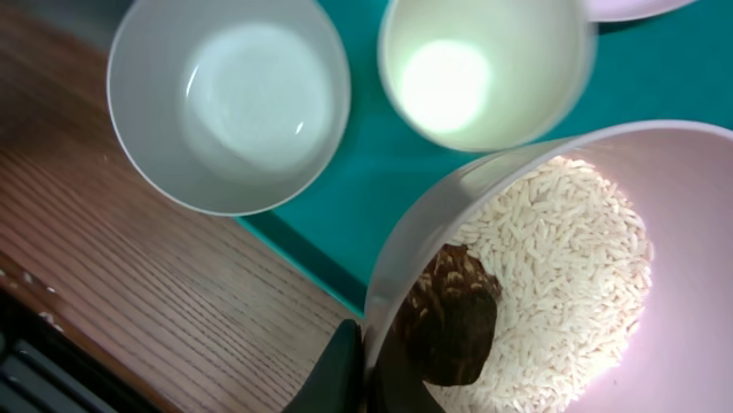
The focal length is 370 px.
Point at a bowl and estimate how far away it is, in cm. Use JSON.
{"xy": [230, 86], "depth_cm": 22.4}
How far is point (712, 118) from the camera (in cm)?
21.5
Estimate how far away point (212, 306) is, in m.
0.242
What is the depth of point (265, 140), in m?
0.226
